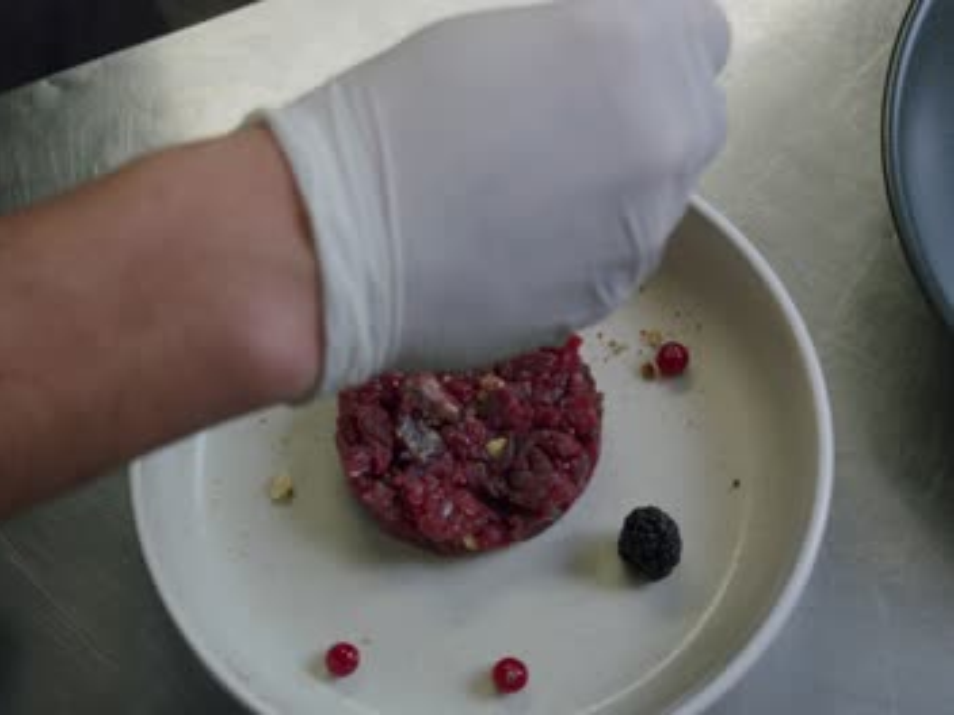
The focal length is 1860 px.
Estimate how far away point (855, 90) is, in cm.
72.6
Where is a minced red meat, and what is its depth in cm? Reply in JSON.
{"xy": [472, 448], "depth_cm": 60.7}
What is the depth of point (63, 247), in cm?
47.6
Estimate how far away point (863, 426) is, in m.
0.65
